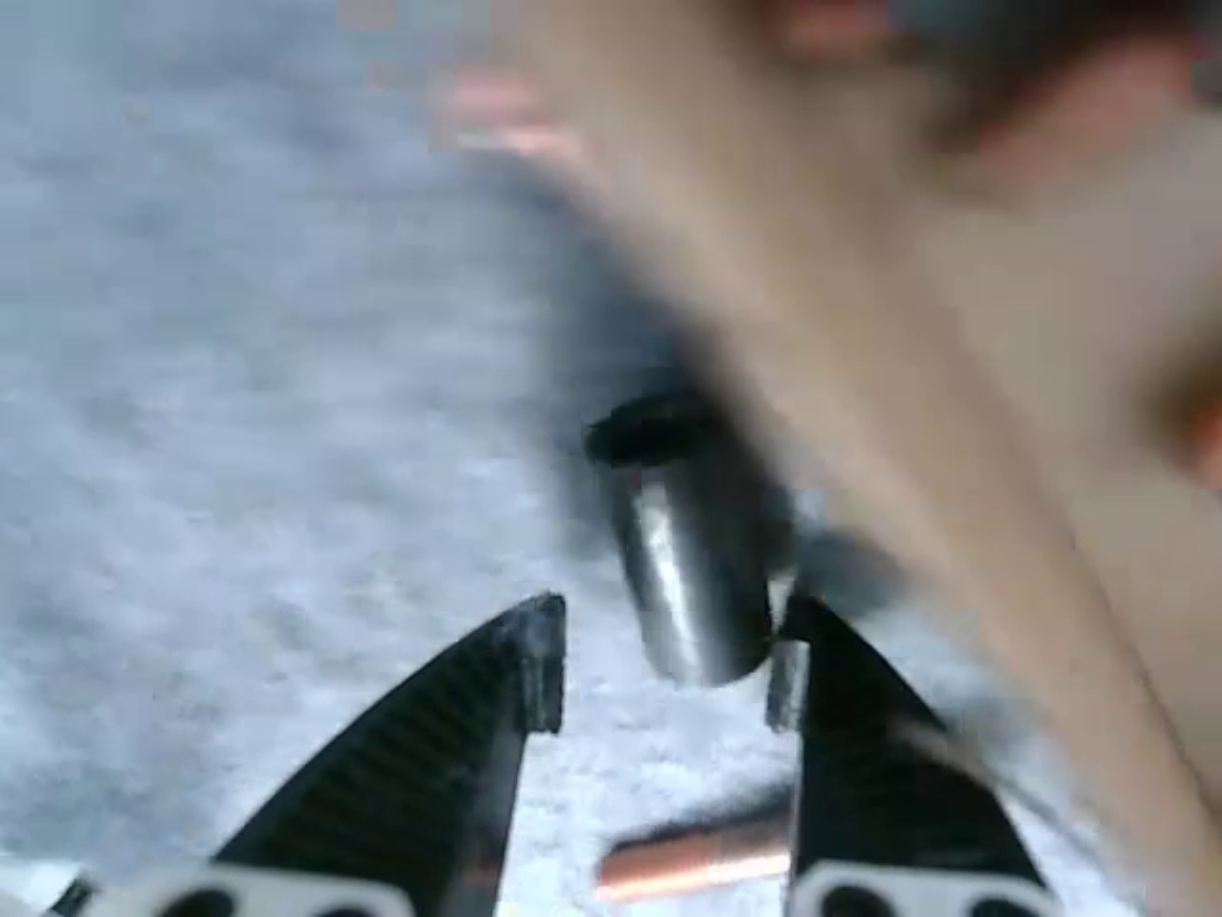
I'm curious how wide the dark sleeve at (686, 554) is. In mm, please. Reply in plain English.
The width across the dark sleeve at (686, 554) works out to 20 mm.
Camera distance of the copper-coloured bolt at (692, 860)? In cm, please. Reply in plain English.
The estimated depth of the copper-coloured bolt at (692, 860) from the camera is 15.5 cm.
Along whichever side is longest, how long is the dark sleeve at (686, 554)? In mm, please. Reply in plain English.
Along its longest axis, the dark sleeve at (686, 554) measures 38 mm.
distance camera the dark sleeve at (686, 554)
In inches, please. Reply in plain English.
Along the camera's viewing axis, the dark sleeve at (686, 554) is 4.1 in out.
